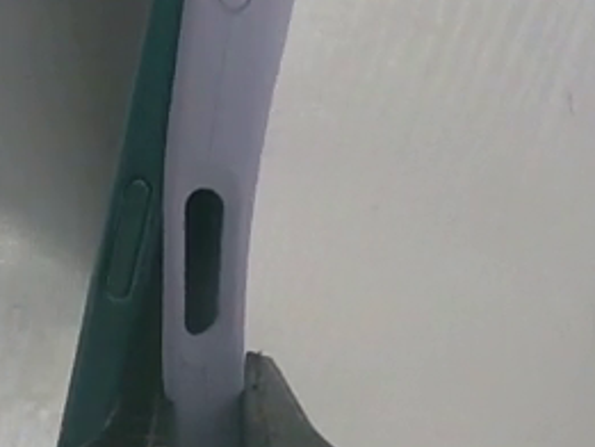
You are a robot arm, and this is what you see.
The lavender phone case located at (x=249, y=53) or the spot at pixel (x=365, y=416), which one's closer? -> lavender phone case located at (x=249, y=53)
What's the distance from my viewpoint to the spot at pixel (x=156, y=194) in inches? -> 4.4
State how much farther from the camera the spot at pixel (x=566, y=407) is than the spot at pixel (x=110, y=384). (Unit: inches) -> 5.6
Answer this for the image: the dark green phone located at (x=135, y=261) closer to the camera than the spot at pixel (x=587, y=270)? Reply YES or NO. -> YES.
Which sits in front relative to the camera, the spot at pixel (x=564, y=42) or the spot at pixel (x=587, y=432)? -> spot at pixel (x=564, y=42)
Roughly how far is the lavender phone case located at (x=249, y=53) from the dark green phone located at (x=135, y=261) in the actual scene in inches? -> 1.3
